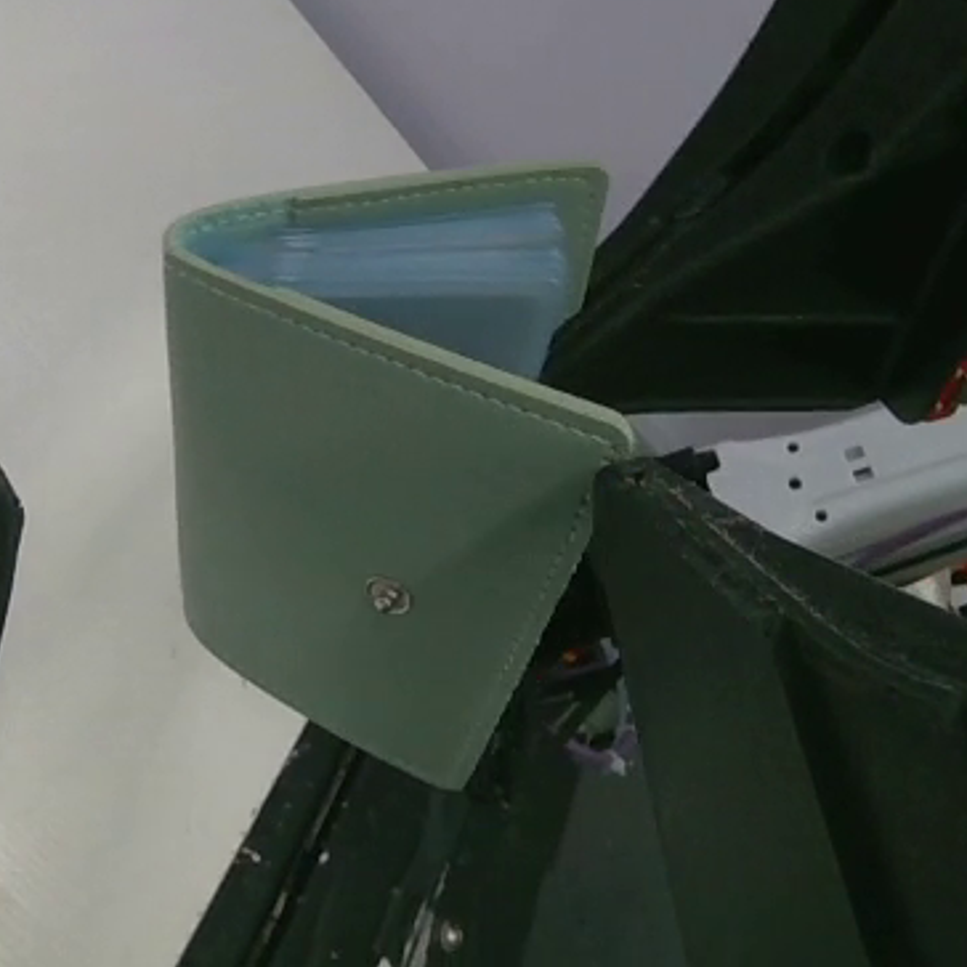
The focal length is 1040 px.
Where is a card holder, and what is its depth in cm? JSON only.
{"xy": [383, 487], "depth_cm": 15.8}
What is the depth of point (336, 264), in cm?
17.4
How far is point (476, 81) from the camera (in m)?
0.767
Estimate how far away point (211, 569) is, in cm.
18.6
